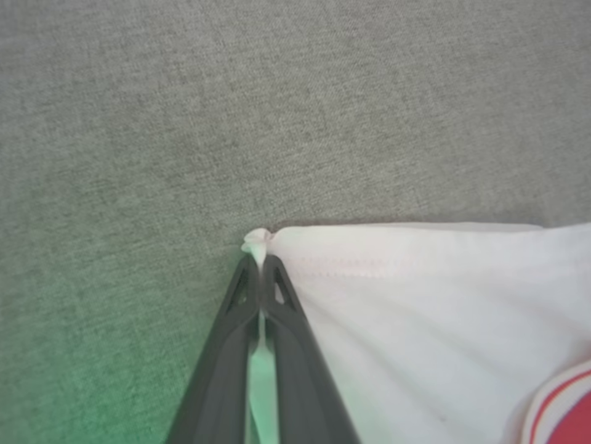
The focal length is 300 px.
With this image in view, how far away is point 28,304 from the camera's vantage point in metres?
0.076

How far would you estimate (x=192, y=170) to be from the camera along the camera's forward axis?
0.293 ft

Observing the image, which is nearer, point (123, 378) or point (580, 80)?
point (123, 378)

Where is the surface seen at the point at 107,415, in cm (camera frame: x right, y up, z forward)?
(-5.3, -5.5, 8.1)

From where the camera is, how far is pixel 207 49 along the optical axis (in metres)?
0.091

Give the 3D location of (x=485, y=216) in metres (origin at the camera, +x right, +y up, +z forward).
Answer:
(0.070, 0.002, 0.118)

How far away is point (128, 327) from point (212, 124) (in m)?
0.065

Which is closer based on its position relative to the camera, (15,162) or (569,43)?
(15,162)

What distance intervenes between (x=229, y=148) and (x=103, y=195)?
0.039 metres

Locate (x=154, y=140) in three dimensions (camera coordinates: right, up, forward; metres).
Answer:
(-0.042, 0.024, 0.086)

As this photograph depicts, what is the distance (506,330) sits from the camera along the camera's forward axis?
4.44 inches

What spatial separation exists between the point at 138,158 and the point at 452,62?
0.117m

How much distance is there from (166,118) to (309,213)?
5.3cm

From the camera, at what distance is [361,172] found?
0.345 feet

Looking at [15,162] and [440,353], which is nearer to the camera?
[15,162]

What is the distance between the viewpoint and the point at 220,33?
0.307 feet

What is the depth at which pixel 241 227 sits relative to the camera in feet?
0.306

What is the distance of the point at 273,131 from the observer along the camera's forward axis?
0.097 metres

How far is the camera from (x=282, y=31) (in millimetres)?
100

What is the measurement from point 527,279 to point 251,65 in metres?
0.120

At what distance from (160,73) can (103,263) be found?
59 millimetres
